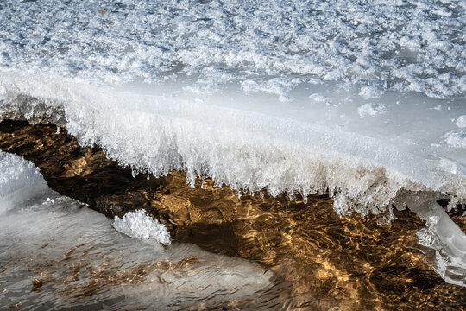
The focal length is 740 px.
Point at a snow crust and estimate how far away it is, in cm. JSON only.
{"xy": [141, 226], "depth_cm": 192.2}
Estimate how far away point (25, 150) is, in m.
2.20
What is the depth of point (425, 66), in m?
1.95
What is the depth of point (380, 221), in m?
1.91
